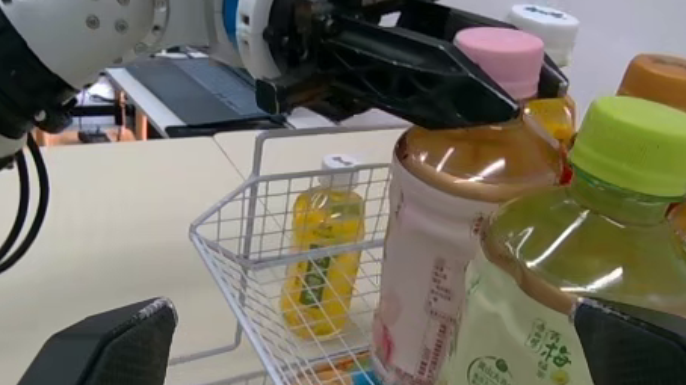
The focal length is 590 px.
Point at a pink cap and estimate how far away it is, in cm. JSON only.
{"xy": [508, 55], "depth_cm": 18.6}
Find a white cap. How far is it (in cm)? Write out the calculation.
Pixel: (556, 26)
Edge pixels: (524, 4), (573, 47)
Apparent size = √((573 − 524)² + (47 − 4)²) = 65 px
True size ≈ 2.8 cm
Distance from the camera = focal length × true size / apparent size = 590 × 2.8 / 65 = 25.4 cm
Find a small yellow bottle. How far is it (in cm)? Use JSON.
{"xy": [327, 210], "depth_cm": 43.8}
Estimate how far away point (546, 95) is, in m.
0.21
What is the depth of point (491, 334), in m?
0.16
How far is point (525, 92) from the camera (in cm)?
19.7
